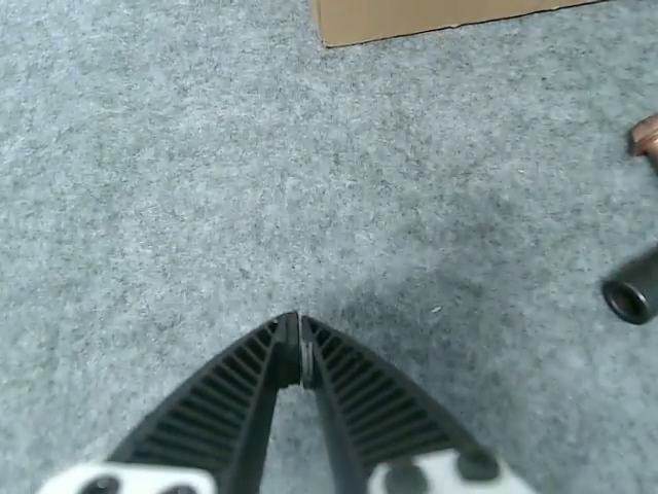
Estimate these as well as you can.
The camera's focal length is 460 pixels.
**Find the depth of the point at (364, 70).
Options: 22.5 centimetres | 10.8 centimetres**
22.5 centimetres

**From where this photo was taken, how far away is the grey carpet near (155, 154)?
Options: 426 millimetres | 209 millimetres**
209 millimetres

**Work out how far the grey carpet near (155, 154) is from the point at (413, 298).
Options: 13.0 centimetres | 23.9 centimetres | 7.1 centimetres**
13.0 centimetres

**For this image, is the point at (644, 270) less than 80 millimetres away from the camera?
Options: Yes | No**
No

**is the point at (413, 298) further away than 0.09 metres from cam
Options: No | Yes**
Yes

